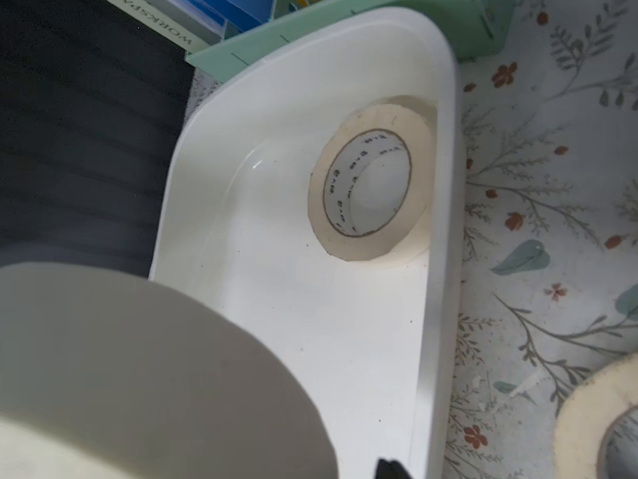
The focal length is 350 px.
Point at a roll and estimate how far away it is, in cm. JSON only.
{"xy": [373, 173], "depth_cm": 32.2}
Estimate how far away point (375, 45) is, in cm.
26.7
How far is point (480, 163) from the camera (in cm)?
25.7
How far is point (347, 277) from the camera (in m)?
0.33
